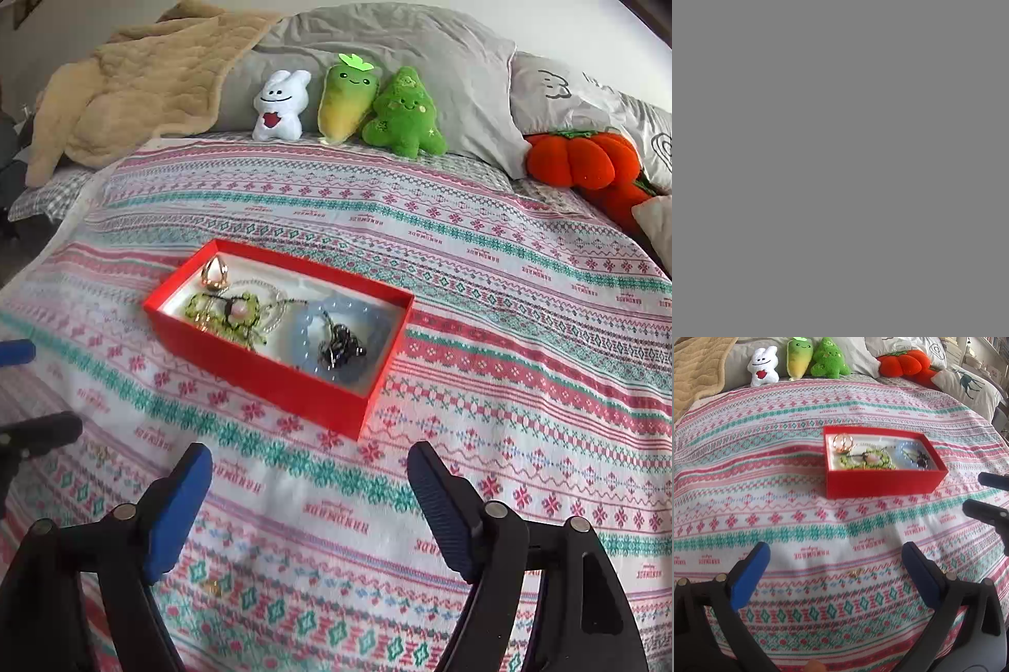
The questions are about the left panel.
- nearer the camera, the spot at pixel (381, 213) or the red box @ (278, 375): red box @ (278, 375)
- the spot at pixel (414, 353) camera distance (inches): 10.0
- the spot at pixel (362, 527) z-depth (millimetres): 162
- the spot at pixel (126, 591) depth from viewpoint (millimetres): 37
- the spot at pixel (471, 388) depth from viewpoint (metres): 0.229
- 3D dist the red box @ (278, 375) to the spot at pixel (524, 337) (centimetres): 22.2
